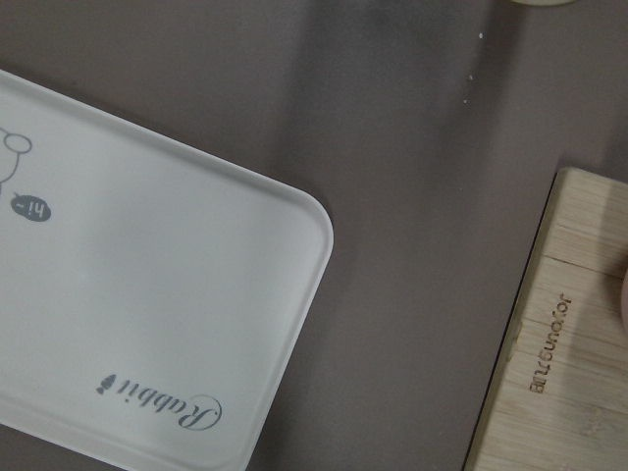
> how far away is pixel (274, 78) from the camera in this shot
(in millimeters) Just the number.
316
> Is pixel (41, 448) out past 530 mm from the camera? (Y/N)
N
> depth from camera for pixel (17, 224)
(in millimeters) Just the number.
317
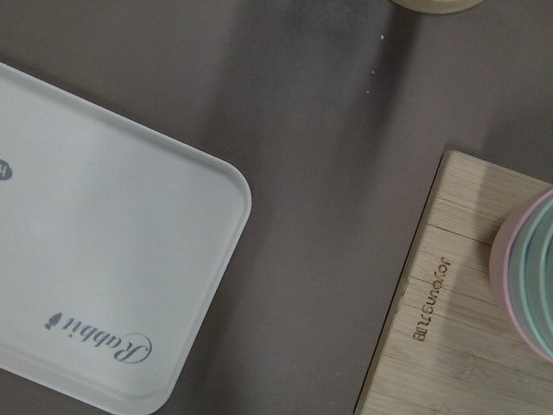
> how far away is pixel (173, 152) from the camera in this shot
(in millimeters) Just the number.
330
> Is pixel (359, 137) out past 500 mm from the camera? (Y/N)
N
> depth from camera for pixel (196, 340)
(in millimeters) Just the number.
332
